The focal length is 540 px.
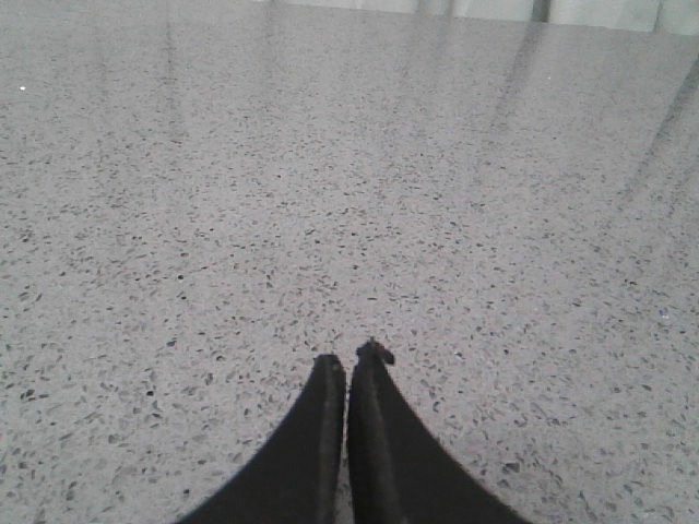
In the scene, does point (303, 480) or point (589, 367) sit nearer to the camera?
point (303, 480)

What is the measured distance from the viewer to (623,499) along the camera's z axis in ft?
0.481

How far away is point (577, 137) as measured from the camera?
35.2cm

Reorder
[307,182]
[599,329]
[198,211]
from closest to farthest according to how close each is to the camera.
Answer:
[599,329]
[198,211]
[307,182]

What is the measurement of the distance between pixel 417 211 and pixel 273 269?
81 millimetres

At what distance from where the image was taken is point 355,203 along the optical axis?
0.257 m

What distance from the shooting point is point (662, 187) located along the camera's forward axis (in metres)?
0.304

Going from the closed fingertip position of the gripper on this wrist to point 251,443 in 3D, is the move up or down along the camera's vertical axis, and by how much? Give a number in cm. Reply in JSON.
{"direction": "down", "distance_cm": 2.3}

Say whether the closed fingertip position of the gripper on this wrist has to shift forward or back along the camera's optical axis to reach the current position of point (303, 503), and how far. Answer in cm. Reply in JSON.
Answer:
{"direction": "back", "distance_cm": 5.2}

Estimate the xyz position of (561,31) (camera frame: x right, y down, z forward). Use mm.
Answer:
(227, -225, 583)

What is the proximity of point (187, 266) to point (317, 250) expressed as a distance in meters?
0.052

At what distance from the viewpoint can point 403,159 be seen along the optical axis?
300 millimetres

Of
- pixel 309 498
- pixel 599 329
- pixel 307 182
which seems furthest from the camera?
pixel 307 182

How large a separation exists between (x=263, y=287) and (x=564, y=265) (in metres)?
0.128

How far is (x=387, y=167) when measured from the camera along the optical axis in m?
0.291

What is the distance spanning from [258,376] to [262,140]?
0.168 m

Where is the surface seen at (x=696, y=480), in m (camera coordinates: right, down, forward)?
(0.098, 0.068, 0.153)

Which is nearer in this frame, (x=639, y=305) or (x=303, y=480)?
(x=303, y=480)

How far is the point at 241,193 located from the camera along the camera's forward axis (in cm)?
25.4

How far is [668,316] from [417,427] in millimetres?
171

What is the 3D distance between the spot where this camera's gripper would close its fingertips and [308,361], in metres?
0.060

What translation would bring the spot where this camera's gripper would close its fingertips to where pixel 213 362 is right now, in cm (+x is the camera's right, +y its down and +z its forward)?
(-4.3, 0.6, 5.5)

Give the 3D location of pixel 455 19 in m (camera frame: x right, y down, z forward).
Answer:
(0.114, -0.238, 0.583)

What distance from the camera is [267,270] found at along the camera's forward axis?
0.690ft

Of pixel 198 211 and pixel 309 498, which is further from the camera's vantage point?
pixel 198 211

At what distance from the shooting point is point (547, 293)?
0.216m

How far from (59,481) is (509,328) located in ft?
0.483
